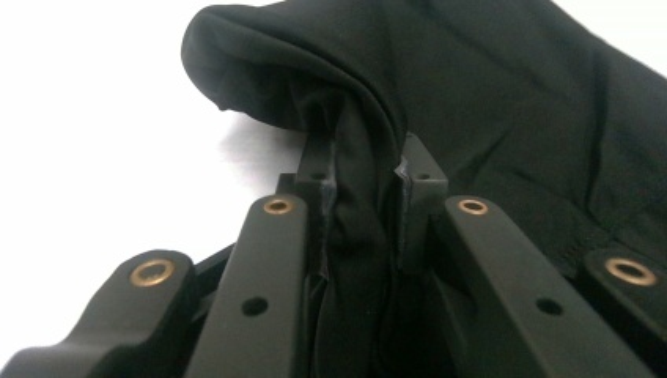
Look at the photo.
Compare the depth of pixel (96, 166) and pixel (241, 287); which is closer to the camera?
Pixel (241, 287)
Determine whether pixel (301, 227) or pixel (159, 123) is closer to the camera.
Pixel (301, 227)
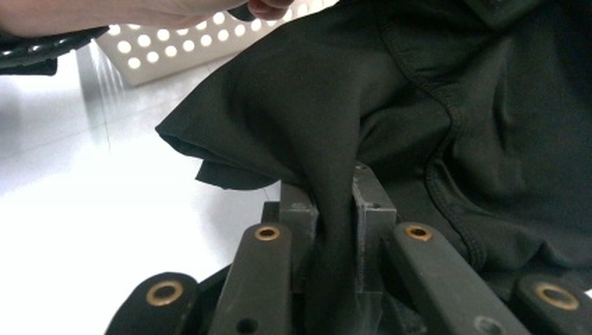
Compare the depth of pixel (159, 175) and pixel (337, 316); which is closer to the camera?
Pixel (337, 316)
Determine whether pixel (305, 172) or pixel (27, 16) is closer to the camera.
Pixel (305, 172)
